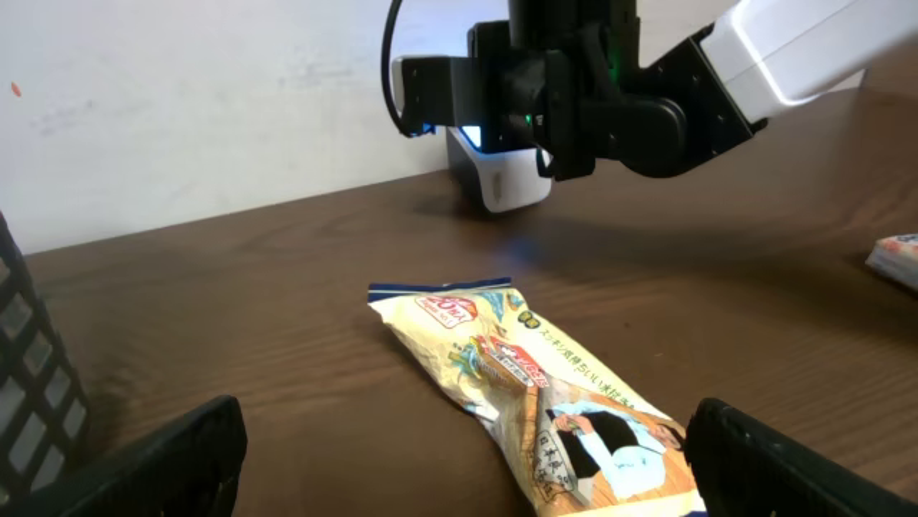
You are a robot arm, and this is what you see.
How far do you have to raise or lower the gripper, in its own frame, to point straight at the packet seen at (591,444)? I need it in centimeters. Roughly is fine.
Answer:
down 9
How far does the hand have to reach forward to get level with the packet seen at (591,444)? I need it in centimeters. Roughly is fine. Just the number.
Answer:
8
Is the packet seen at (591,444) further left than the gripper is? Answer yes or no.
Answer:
no
